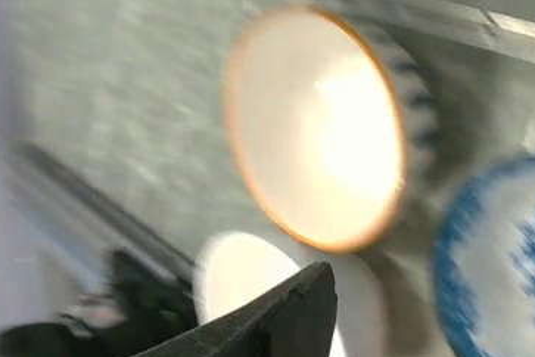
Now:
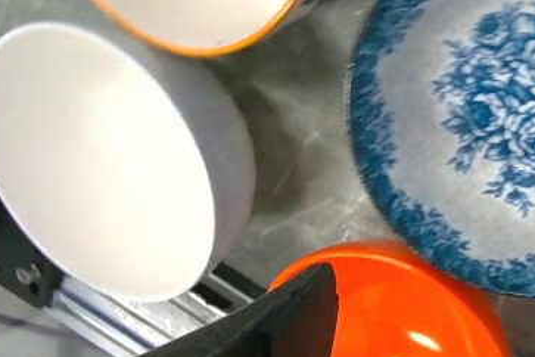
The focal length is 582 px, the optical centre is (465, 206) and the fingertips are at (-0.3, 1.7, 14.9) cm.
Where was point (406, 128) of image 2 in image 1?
[485, 295]
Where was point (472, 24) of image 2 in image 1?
[534, 206]
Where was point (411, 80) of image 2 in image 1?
[488, 256]
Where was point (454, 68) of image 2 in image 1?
[525, 241]
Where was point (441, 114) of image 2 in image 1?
[519, 280]
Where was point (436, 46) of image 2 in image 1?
[507, 227]
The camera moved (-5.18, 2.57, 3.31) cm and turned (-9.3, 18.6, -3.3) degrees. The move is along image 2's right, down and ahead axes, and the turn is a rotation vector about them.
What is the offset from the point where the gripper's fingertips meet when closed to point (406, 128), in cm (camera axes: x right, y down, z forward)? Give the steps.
In image 1: (485, 295)
Lens distortion: small
With the camera's turn undone = (485, 295) rotated by (9.3, -18.6, 3.3) degrees = (289, 196)
Parallax in x = 289 − 406 = -117 px
Pixels from centre = 289 − 465 = -176 px
Depth = (focal length × move right − pixels from centre × move ahead) / parallax = (582 × (-5.18) − (-176) × 3.31) / (-117) = (-3014.76 − (-582.56)) / (-117) = -2432.2 / (-117) = 20.8 cm
Right of the camera = (x − centre x) × depth / focal length = (406 − 465) × 20.8 / 582 = -2.1 cm
Down from the camera = (y − centre y) × depth / focal length = (128 − 206) × 20.8 / 582 = -2.8 cm
Offset = (right, down, depth) − fingertips = (-2.1, -2.8, 20.8) − (-0.3, 1.7, 14.9) = (-1.8, -4.5, 5.9) cm
Would the fingertips close on that exact spot? no
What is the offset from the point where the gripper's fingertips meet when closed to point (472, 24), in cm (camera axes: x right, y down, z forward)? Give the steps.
In image 1: (534, 206)
Lens distortion: small
With the camera's turn undone = (534, 206) rotated by (9.3, -18.6, 3.3) degrees = (345, 108)
Parallax in x = 345 − 472 = -127 px
Pixels from centre = 345 − 465 = -120 px
Depth = (focal length × move right − pixels from centre × move ahead) / parallax = (582 × (-5.18) − (-120) × 3.31) / (-127) = (-3014.76 − (-397.2)) / (-127) = -2617.56 / (-127) = 20.6 cm
Right of the camera = (x − centre x) × depth / focal length = (472 − 465) × 20.6 / 582 = 0.2 cm
Down from the camera = (y − centre y) × depth / focal length = (24 − 206) × 20.6 / 582 = -6.4 cm
Offset = (right, down, depth) − fingertips = (0.2, -6.4, 20.6) − (-0.3, 1.7, 14.9) = (0.5, -8.1, 5.7) cm
Would the fingertips close on that exact spot? no
